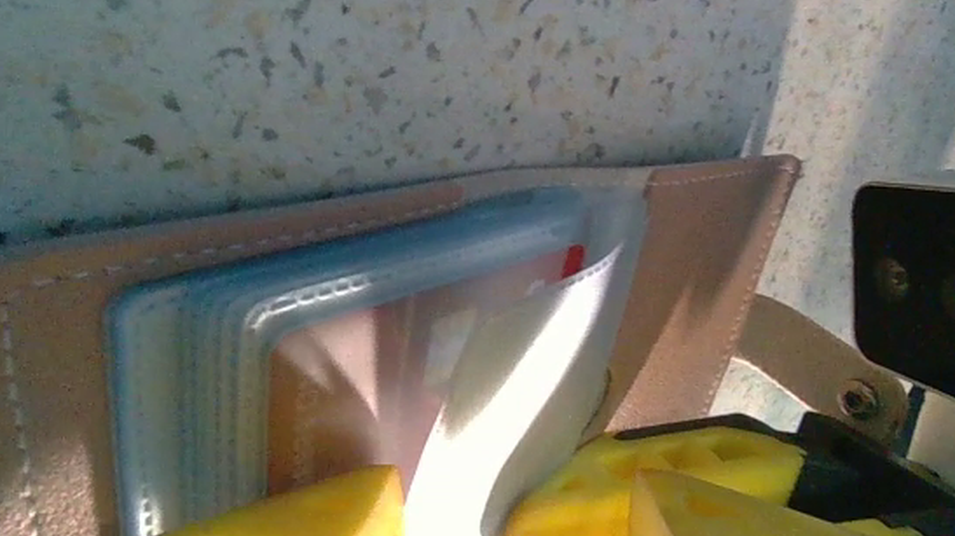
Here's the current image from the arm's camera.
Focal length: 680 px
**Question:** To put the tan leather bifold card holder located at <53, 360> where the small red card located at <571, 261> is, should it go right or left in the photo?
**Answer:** Right

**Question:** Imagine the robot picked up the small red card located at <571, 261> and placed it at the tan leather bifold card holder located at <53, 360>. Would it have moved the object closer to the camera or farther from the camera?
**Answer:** Closer

